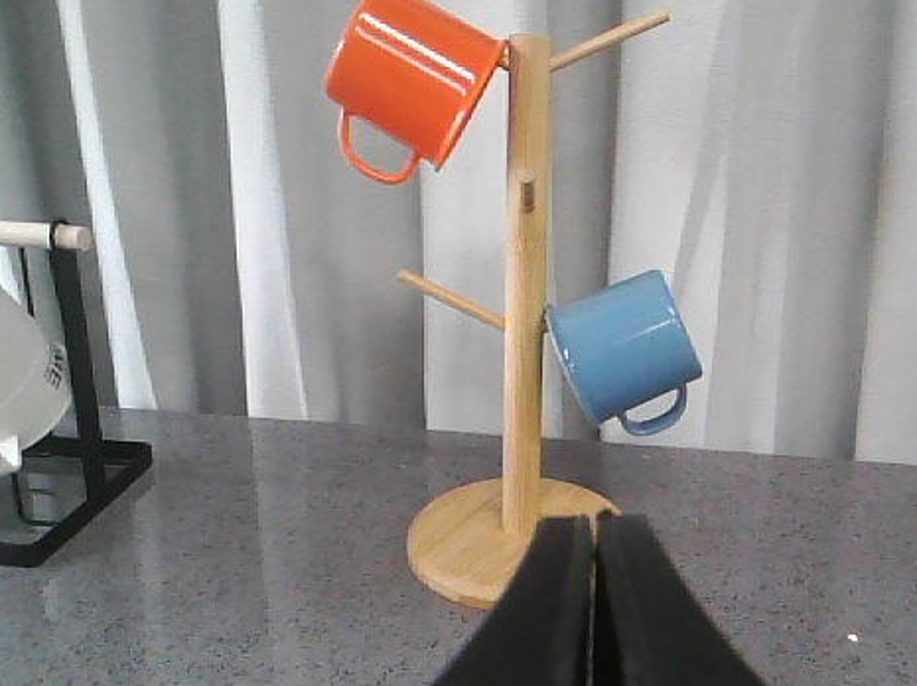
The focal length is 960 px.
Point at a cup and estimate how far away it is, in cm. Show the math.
Location: (409, 69)
Edges: (334, 53), (464, 123)
Span in the image = sqrt((464 - 334)^2 + (123 - 53)^2) = 148 px
Physical span: about 7.0 cm
Depth = focal length * physical span / span in the image = 960 * 7.0 / 148 = 45.4 cm
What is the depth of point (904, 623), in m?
0.511
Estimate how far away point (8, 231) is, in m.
0.525
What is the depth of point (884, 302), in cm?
64.5
